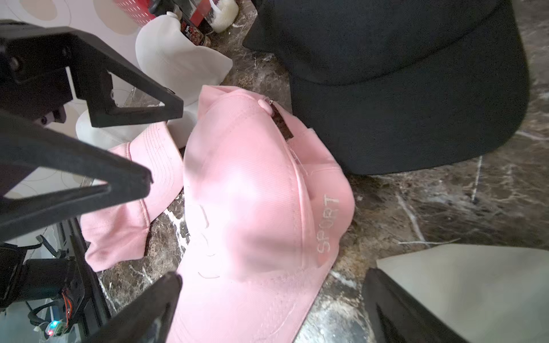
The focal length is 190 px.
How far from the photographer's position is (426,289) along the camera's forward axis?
0.11 metres

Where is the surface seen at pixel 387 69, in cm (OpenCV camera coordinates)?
(9.0, -7.5, 15.3)

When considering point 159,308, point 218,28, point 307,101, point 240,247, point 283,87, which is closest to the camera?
point 159,308

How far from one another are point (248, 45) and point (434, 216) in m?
0.30

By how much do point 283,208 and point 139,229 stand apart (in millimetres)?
279

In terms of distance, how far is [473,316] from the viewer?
0.10 m

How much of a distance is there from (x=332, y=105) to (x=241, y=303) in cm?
17.6

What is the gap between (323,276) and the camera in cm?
15.4

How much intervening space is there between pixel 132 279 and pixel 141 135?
0.20m

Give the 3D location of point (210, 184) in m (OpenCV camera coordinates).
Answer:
(-0.042, 0.009, 0.127)

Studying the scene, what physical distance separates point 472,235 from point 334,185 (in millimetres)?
91

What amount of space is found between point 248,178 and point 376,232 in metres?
0.11

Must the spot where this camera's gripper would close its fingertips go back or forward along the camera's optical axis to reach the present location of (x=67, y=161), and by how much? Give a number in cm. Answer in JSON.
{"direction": "back", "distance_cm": 1.7}

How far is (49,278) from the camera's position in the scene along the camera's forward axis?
0.34 m

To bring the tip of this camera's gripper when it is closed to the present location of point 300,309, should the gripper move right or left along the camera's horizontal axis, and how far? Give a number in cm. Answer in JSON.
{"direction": "right", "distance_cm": 2.1}

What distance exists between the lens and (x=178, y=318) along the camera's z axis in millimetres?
166

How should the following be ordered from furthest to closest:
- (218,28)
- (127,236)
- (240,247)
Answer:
(218,28) → (127,236) → (240,247)

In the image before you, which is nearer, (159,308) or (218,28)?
(159,308)

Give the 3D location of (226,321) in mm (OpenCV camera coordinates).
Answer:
(-37, 110, 150)

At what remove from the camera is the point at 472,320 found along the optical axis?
0.10 metres

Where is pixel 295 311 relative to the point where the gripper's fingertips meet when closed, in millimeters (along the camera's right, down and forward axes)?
(17, 52, 54)

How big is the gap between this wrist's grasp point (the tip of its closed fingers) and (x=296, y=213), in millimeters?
35

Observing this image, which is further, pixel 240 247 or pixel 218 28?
pixel 218 28

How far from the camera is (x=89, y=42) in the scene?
5.47 inches

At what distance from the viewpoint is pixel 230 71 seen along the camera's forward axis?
0.33 meters

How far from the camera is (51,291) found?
0.34m
